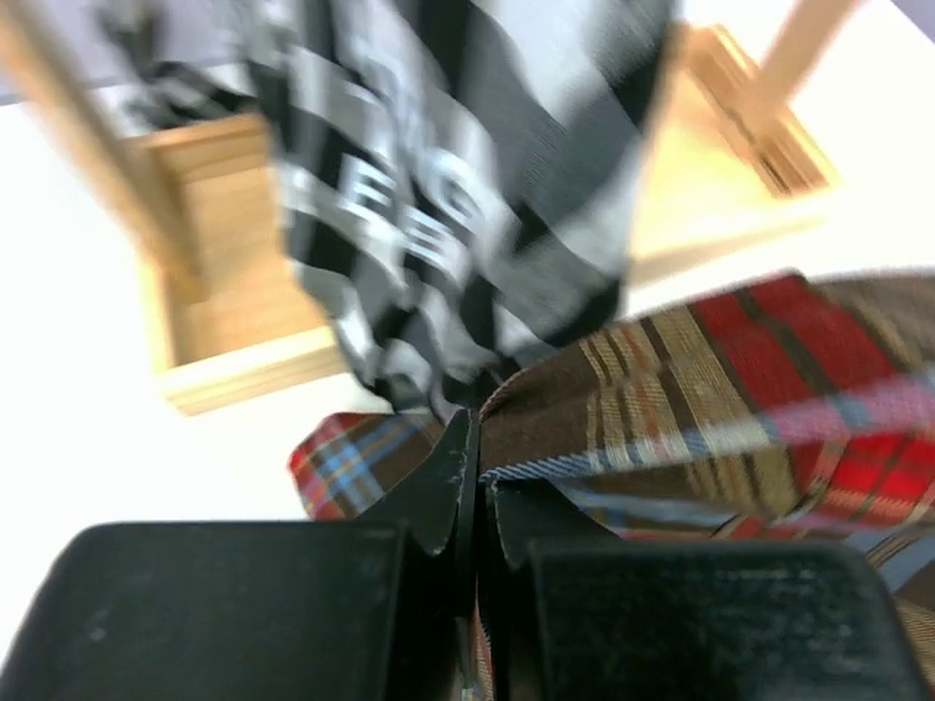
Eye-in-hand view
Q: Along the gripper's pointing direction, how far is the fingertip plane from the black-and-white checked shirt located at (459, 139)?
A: 0.10 meters
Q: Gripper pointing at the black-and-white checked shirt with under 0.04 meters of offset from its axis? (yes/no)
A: Yes
